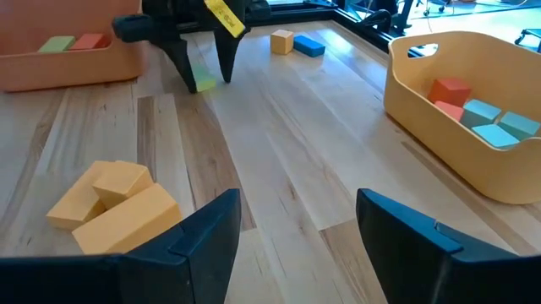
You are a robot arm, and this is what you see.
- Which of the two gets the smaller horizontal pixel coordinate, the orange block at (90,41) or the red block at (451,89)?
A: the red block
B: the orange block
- B
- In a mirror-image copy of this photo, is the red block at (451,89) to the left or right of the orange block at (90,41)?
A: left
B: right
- A
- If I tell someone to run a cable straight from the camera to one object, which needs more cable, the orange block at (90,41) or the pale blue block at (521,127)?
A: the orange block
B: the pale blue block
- A
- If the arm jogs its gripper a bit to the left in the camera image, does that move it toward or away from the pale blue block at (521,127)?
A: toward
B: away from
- B
